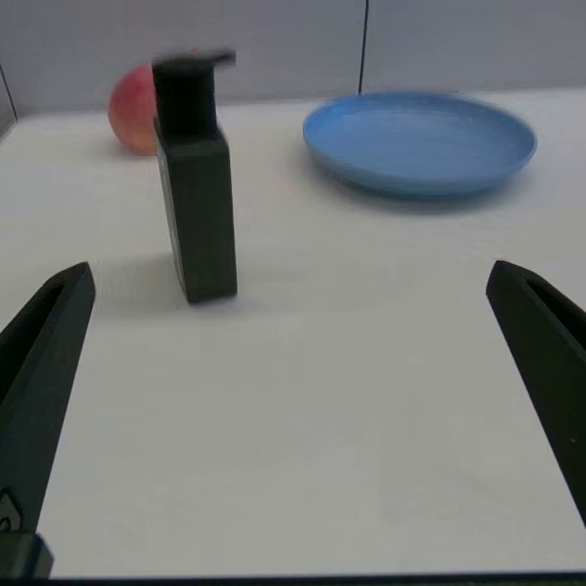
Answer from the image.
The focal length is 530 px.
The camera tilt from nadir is 51°.
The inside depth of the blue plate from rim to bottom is 2 centimeters.
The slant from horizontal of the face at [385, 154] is 1°.
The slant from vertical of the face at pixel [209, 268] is 1°.
